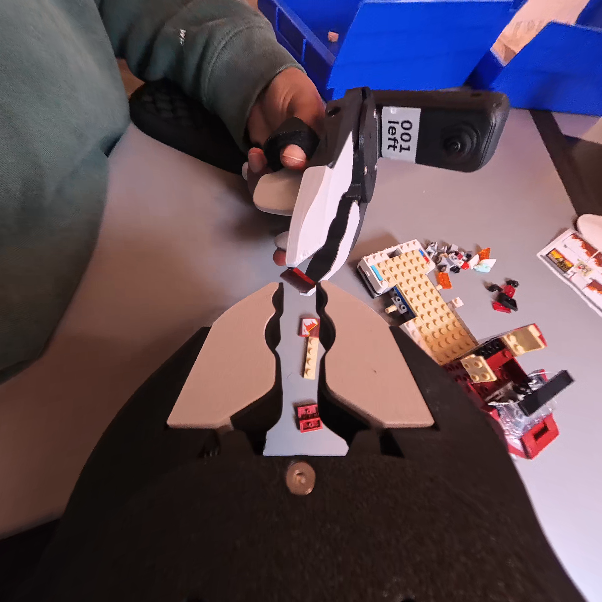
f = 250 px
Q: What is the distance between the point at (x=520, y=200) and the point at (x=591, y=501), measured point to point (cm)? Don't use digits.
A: Thirty-two centimetres
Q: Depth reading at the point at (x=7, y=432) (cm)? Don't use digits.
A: Fifteen centimetres
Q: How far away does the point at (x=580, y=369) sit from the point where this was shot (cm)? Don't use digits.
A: Twenty-four centimetres
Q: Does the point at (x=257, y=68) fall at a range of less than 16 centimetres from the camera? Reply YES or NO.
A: NO
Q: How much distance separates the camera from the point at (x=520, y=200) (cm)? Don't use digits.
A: Thirty-three centimetres
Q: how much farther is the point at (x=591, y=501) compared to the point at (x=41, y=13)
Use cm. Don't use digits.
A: Four centimetres
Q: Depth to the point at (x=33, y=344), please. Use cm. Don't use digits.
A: Seventeen centimetres
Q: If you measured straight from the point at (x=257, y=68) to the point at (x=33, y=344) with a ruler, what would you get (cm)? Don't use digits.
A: Twenty-six centimetres
